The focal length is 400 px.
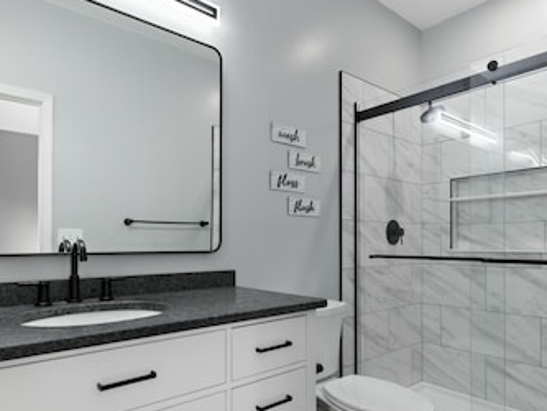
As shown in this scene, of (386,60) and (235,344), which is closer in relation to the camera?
(235,344)

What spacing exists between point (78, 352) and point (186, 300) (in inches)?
24.8

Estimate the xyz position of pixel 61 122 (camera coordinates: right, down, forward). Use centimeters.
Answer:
(-79, -30, 147)

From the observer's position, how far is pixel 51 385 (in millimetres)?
844

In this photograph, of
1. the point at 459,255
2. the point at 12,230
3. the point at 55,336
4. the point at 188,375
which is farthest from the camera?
the point at 459,255

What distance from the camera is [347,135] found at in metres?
2.60

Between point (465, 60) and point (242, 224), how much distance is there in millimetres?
2153

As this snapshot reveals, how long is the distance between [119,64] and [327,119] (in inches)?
50.1

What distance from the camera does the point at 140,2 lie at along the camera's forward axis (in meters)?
1.75

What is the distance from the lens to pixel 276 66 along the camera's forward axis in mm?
2242

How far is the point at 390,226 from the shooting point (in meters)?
2.77

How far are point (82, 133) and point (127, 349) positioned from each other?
911 mm

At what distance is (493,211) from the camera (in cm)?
254

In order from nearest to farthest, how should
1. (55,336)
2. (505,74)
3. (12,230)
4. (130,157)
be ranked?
(55,336)
(12,230)
(130,157)
(505,74)

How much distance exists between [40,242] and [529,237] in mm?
2652

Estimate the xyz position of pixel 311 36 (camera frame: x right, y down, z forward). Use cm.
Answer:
(20, -94, 245)

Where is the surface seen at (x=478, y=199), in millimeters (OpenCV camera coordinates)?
(1268, -8, 2586)

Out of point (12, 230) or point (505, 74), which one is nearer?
point (12, 230)

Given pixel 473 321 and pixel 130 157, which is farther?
pixel 473 321

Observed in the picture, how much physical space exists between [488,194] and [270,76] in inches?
59.6

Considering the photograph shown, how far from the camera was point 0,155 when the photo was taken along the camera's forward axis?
4.40ft

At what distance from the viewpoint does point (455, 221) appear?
2.70 meters

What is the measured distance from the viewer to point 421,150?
2858mm
